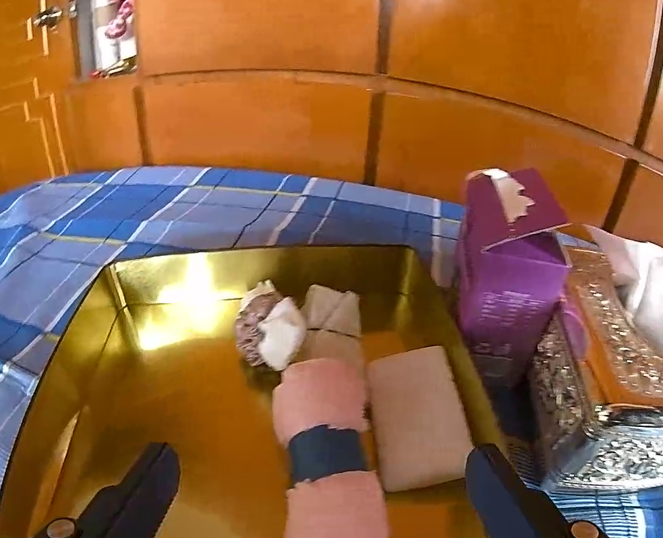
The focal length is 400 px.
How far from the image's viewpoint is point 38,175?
1152 millimetres

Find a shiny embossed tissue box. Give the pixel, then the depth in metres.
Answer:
[620, 394], 0.162 metres

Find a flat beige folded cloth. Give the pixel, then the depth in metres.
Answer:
[417,420], 0.227 metres

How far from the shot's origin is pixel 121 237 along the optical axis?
443mm

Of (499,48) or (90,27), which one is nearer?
(499,48)

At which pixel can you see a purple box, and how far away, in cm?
(512, 276), 22.5 cm

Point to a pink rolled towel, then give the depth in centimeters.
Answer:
(332,466), 18.9 centimeters

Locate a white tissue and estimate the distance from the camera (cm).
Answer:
[646,283], 20.5 cm

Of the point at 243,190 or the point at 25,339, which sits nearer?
the point at 25,339

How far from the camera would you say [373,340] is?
317 mm

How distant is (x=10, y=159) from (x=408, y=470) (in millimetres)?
1657

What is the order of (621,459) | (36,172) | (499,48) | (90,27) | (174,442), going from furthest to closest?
(36,172) > (90,27) > (499,48) > (174,442) > (621,459)

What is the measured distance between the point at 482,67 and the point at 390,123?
15.2cm

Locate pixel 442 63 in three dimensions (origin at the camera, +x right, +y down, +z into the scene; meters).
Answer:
(0.144, -0.278, 0.469)

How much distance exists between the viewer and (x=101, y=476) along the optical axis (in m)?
0.205

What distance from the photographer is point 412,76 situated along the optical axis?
1.609 feet

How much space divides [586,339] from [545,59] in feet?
1.357

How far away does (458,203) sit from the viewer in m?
0.569

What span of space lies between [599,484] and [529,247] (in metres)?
0.158

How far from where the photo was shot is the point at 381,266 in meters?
0.352

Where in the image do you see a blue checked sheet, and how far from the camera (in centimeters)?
[17, 263], 39.8 centimeters

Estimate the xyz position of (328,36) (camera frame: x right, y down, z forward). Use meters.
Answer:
(-0.002, -0.318, 0.482)

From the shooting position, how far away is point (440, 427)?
0.219m
